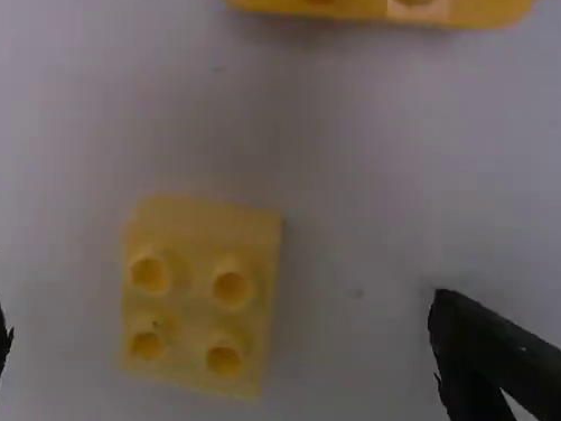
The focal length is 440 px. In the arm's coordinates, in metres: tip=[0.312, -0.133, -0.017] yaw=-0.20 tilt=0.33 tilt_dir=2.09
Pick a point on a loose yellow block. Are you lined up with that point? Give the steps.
Loose yellow block: at (203, 318)
Going straight down, the gripper lands at: (220, 317)
Error right in the image ~ -0.003 m
Error up in the image ~ 0.003 m
Image right, in the arm's axes = (cos(yaw), sin(yaw)) = (cos(-0.20), sin(-0.20)) = (0.980, -0.199)
Image up, in the arm's axes = (-sin(yaw), cos(yaw)) = (0.199, 0.980)
Move = error right * image right + error up * image up = -0.003 * (0.980, -0.199) + 0.003 * (0.199, 0.980) = (-0.002, 0.004) m
New position = tip + move = (0.312, -0.133) + (-0.002, 0.004) = (0.310, -0.129) m
Length of the move = sqrt((-0.002)**2 + 0.004**2) = 0.004 m
Lined up (within 0.02 m)? 0.004 < 0.02, so yes
